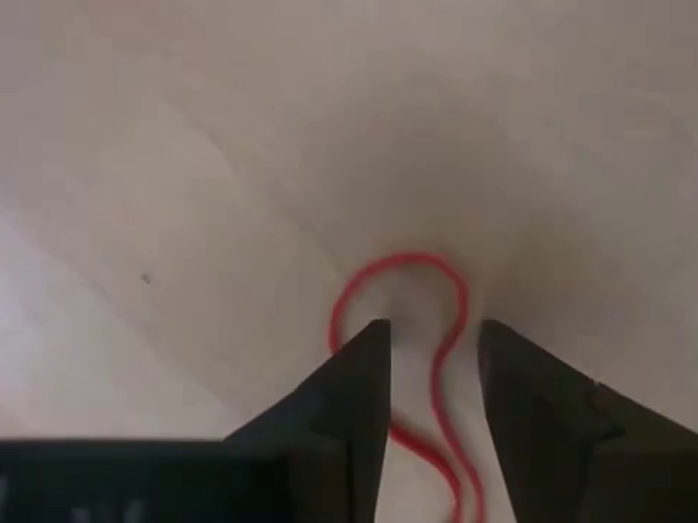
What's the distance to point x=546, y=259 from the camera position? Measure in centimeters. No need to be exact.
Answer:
9 cm
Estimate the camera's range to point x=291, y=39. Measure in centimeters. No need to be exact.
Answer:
9 cm
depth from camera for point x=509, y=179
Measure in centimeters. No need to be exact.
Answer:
9 cm
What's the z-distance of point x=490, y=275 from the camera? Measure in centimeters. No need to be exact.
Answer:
10 cm
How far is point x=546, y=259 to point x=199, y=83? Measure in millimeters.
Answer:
79 mm
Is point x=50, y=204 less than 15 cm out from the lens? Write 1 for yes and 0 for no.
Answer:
1
